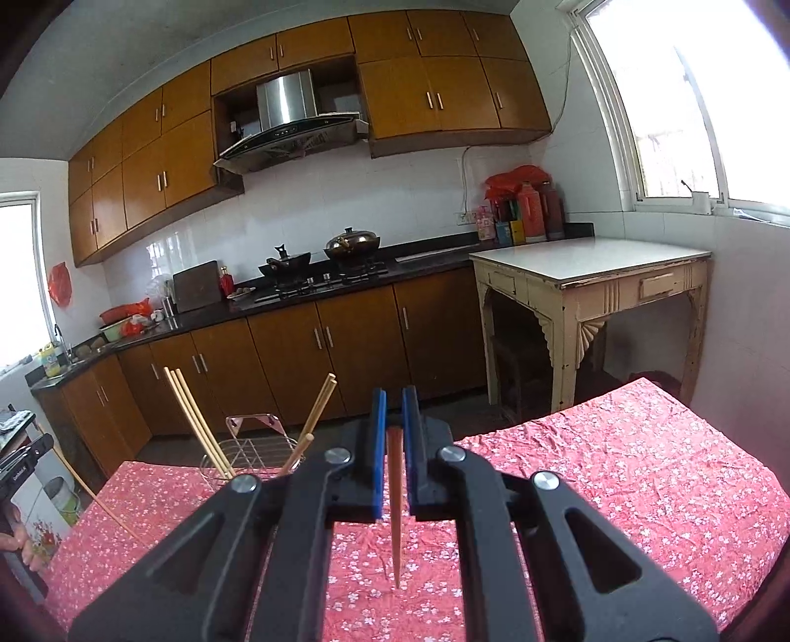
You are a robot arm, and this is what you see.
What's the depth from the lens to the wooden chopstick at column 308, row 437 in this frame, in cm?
30.1 cm
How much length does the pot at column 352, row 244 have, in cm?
30.1 cm
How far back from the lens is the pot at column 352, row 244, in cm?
157.2 cm
